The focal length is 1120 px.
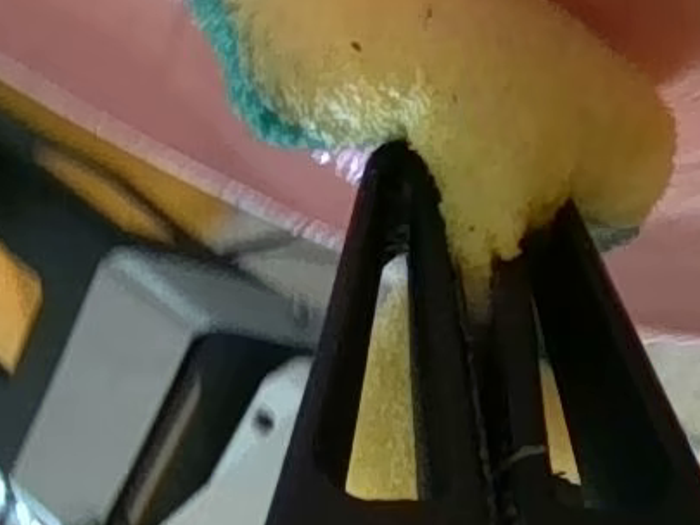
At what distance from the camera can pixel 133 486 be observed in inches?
18.82

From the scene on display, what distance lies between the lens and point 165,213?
1.510 ft

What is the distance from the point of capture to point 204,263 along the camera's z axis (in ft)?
1.485

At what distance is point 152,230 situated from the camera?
17.88 inches

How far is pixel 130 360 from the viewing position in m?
0.459

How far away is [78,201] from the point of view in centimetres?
45.7

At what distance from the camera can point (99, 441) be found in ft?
1.573

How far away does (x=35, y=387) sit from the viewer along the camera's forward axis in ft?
1.624
